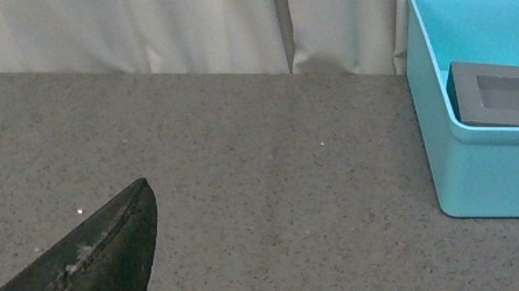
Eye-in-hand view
I want to know the distance between the gripper fingertips and the blue box at (492, 171).
33.6 cm
